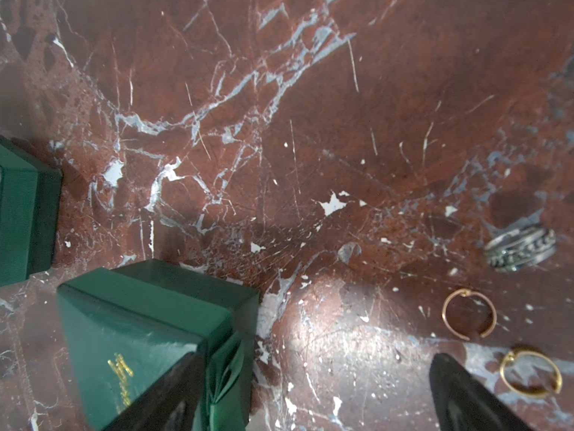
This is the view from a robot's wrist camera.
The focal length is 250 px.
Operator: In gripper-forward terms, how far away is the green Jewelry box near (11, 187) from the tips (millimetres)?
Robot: The green Jewelry box near (11, 187): 95 millimetres.
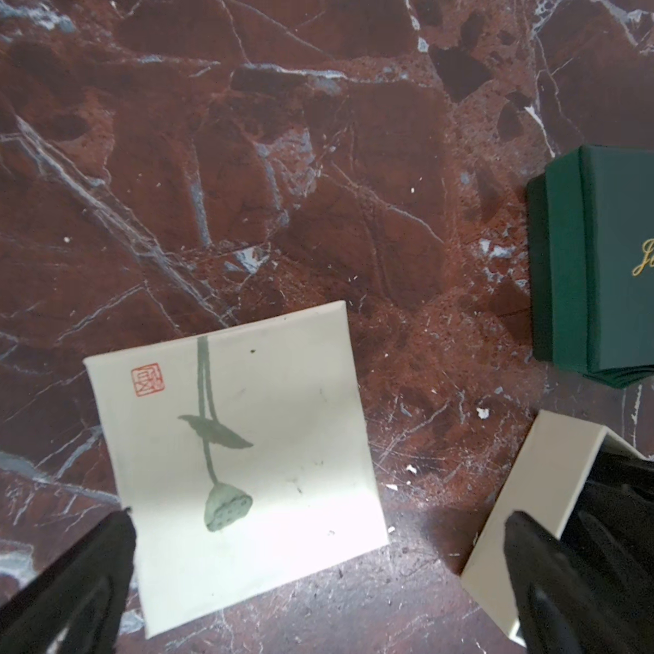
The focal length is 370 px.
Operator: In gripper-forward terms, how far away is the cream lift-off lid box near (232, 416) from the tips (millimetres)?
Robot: The cream lift-off lid box near (232, 416): 36 millimetres.
